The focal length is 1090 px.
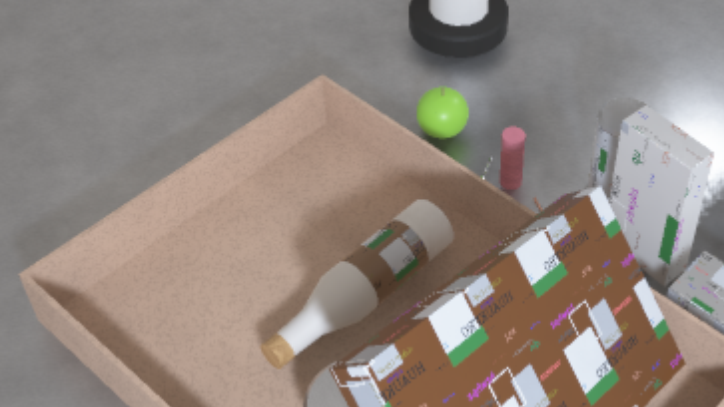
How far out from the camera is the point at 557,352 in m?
0.932

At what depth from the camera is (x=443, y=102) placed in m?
1.280

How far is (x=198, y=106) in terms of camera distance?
1.380 meters

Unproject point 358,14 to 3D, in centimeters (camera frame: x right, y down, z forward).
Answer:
(-0.6, -25.8, 148.9)

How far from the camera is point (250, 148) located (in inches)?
49.82

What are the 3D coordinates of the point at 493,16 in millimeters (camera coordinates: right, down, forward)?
(173, -247, 1419)

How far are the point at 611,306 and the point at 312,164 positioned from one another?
452mm

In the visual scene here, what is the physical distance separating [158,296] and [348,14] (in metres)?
0.505

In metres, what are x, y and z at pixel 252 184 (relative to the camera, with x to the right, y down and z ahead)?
(-0.124, -0.023, 1.283)

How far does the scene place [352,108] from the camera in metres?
1.281

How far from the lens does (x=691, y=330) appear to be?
3.417 ft

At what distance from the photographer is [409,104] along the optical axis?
1364 mm

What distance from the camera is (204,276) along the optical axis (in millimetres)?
1197

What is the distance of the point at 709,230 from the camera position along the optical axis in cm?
120.0
